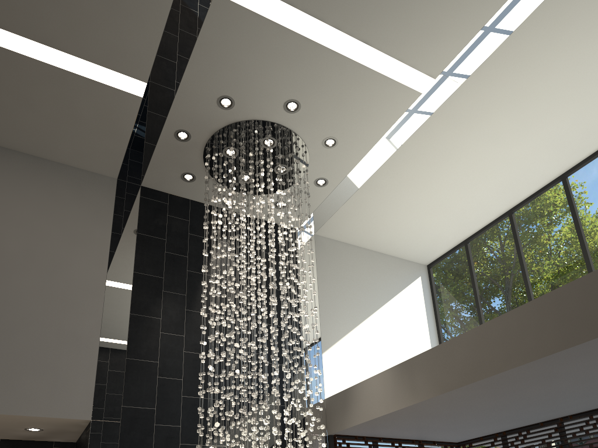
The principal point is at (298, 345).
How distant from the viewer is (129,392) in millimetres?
5601

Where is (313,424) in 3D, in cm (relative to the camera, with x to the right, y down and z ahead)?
(14, 74, 467)

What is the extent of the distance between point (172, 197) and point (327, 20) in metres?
3.07

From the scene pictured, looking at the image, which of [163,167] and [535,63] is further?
[163,167]

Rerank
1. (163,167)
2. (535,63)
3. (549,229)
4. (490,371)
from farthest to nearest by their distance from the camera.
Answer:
(549,229), (163,167), (535,63), (490,371)

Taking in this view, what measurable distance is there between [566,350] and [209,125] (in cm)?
437

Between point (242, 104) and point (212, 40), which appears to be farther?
point (242, 104)

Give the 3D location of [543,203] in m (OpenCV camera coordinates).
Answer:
(3.38, -1.95, 6.96)

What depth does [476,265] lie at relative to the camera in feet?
25.9

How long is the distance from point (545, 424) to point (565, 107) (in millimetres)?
3760

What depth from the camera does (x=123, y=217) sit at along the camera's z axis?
6303mm

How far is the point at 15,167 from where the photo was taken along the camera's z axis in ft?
19.2

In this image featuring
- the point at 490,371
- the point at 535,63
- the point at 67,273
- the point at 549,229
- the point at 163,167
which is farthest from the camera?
the point at 549,229

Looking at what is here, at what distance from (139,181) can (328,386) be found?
3678 mm

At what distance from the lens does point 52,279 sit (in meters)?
5.61

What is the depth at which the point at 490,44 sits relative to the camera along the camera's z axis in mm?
4891

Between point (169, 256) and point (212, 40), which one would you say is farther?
point (169, 256)

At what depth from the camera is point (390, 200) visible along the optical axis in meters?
7.10

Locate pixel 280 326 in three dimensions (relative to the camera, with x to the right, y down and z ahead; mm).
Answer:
(-252, -245, 6897)

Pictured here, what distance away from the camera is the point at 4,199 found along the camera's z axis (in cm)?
566

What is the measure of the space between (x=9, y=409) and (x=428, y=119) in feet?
17.9

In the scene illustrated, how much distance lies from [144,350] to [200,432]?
5.34 ft

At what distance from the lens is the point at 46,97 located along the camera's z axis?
5.25 meters
